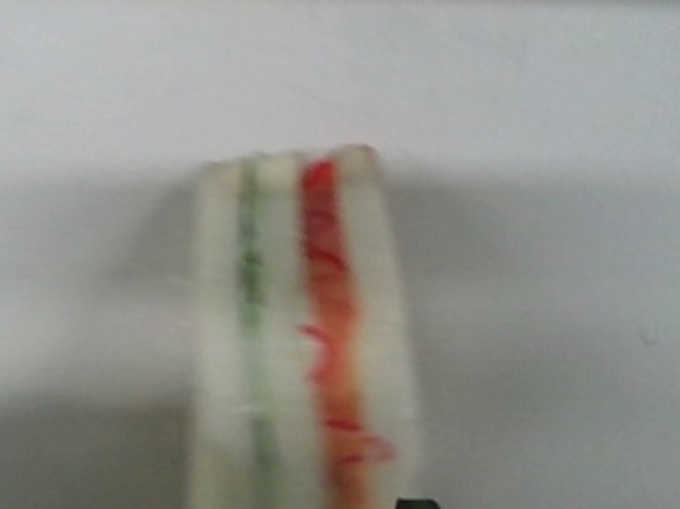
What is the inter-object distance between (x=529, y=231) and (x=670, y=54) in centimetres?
6.4

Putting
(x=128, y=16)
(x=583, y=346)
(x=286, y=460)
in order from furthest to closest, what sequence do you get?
1. (x=583, y=346)
2. (x=128, y=16)
3. (x=286, y=460)

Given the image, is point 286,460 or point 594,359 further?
point 594,359

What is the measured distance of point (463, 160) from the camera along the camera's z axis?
0.825 feet

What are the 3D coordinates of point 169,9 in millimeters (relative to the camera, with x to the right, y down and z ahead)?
(-47, -68, 226)

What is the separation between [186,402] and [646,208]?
0.492ft

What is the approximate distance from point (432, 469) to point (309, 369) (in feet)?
0.330

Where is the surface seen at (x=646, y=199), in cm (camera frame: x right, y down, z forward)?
(9.0, -1.7, 26.5)

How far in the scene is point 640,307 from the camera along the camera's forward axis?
0.273 m

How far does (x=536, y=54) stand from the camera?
249mm

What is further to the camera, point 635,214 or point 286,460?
point 635,214

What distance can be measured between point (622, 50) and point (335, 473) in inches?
5.94

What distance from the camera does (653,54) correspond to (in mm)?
256

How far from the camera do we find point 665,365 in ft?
0.914

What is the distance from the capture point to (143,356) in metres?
0.246

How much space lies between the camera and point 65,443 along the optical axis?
247mm

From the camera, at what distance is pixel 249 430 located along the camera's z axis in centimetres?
18.4
